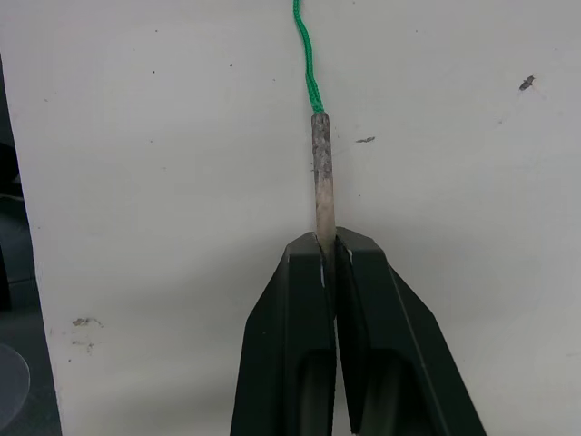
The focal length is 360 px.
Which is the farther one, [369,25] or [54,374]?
[369,25]

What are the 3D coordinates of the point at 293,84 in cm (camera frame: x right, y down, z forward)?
(0.1, -4.0, 10.8)

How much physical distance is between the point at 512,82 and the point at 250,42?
8.5 cm

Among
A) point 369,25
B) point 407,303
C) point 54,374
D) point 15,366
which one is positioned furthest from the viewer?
point 15,366

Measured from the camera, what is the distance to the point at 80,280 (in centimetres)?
9.8

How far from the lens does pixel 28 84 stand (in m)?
0.11

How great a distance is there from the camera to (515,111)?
0.11m

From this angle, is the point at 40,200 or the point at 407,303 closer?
the point at 407,303

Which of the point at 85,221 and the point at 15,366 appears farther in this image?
the point at 15,366

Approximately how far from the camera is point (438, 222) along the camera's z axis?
0.335ft

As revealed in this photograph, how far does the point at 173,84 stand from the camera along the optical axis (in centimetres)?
10.8

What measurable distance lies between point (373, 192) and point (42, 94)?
0.10 m

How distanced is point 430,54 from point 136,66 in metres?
0.09

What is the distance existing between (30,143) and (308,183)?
0.271ft

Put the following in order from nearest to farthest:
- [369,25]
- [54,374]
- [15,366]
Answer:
[54,374], [369,25], [15,366]

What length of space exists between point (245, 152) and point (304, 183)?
0.02m

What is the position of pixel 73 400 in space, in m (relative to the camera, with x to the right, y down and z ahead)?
(-0.056, 0.048, 0.090)

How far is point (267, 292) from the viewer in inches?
3.00

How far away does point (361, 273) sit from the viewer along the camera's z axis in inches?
2.88

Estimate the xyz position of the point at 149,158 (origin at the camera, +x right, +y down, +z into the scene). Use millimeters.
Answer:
(-42, -17, 104)

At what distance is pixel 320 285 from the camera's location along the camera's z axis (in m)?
0.07

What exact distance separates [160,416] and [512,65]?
0.15 meters

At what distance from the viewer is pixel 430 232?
0.331ft
